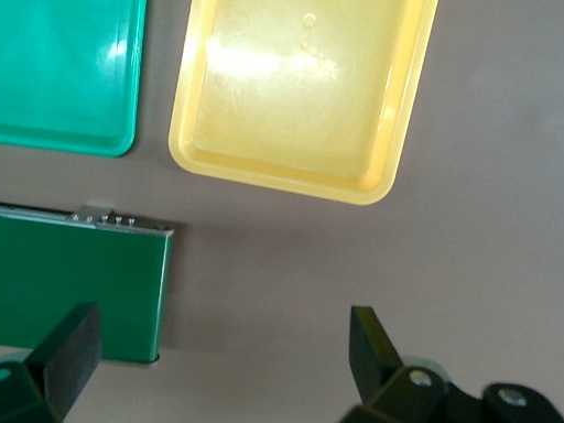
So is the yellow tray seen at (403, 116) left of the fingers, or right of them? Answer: Right
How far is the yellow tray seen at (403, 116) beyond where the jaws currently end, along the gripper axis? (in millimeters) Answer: Approximately 329 mm
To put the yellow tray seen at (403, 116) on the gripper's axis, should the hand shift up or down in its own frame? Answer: Up
